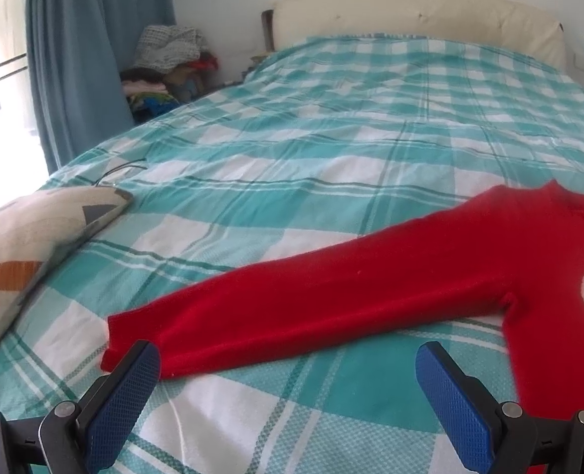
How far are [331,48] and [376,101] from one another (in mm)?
742

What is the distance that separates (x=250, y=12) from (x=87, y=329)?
2028mm

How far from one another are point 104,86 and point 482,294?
1.85 m

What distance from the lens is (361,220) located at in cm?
30.6

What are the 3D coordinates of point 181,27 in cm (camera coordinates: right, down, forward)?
(-75.9, -148.9, 171.9)

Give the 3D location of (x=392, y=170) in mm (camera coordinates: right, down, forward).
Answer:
(129, -86, 380)

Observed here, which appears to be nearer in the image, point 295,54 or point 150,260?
point 150,260

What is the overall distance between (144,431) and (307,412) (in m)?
0.10

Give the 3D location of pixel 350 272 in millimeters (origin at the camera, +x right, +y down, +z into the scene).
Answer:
(47, 28, 246)

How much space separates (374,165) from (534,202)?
21.6 cm

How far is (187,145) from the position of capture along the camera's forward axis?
62.6cm

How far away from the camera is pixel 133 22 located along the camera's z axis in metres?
1.52

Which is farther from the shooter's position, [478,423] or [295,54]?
[295,54]

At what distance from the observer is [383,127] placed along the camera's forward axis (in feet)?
1.80

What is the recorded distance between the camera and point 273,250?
0.29 m

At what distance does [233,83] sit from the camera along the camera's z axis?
188.9 cm

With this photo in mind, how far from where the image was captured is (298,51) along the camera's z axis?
1.36 meters

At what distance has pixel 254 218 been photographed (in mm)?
343

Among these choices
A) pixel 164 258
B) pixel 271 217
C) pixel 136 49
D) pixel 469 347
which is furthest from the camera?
pixel 136 49

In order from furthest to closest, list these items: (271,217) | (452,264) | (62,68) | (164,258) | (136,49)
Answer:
(136,49) > (62,68) > (271,217) > (164,258) > (452,264)

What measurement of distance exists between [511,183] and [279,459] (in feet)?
1.32

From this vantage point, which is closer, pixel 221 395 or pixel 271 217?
pixel 221 395

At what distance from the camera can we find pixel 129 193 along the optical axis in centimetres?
44.7
